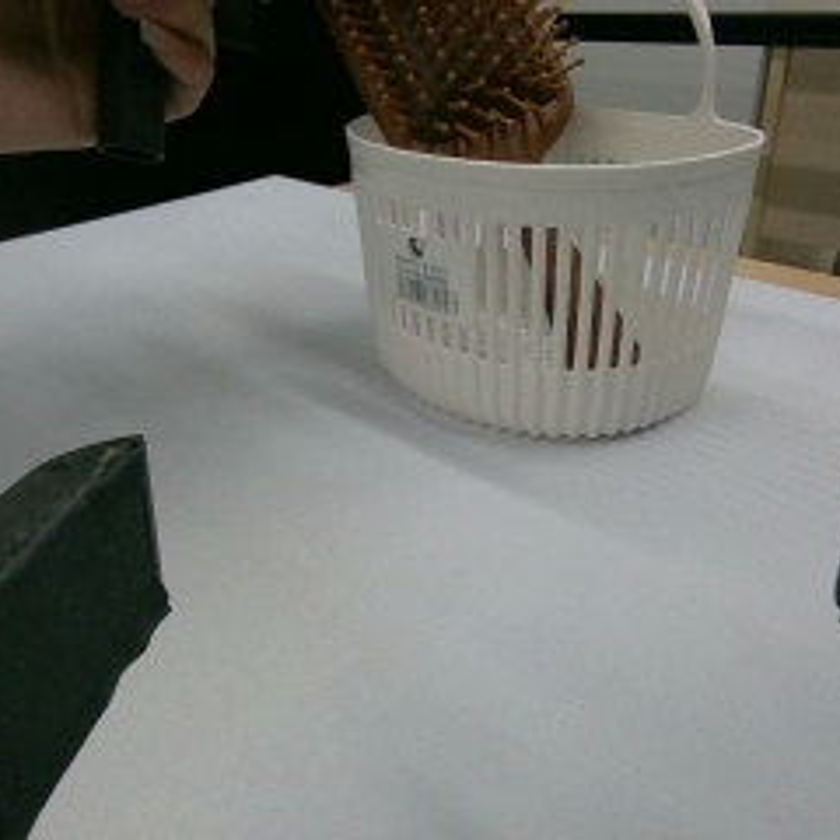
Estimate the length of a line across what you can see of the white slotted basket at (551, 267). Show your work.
Physical size ≈ 14.6 cm
Edge pixels: (373, 318), (749, 184)
Size in pixels = √((749 - 373)² + (318 - 184)²) = 399 px
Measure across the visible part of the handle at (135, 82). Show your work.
Physical size ≈ 2.3 cm
Edge pixels: (99, 82), (166, 82)
Size in pixels = 166 - 99 = 67 px
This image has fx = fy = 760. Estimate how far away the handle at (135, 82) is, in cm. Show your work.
Distance from the camera = focal length × physical size / size in pixels = 760 × 2.3 / 67 = 26.1 cm
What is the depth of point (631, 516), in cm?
24.6
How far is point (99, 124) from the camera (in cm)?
27.9
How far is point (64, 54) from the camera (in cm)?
26.8
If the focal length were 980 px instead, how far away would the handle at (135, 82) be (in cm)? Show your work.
Distance from the camera = focal length × physical size / size in pixels = 980 × 2.3 / 67 = 33.6 cm
